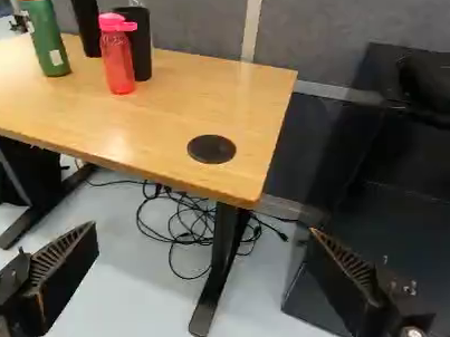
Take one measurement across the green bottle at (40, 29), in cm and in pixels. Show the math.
True size ≈ 6.9 cm
Opposite edges: (30, 33), (57, 24)
Size in pixels = √((57 - 30)² + (33 - 24)²) = 28 px
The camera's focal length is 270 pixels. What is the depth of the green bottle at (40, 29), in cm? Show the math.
Distance = focal length × true size / size in pixels = 270 × 6.9 / 28 = 66.5 cm
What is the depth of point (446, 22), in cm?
66.6
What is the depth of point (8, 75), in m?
0.742
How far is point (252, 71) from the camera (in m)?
0.821
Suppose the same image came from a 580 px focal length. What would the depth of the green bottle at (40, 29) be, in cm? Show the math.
Distance = focal length × true size / size in pixels = 580 × 6.9 / 28 = 142.9 cm
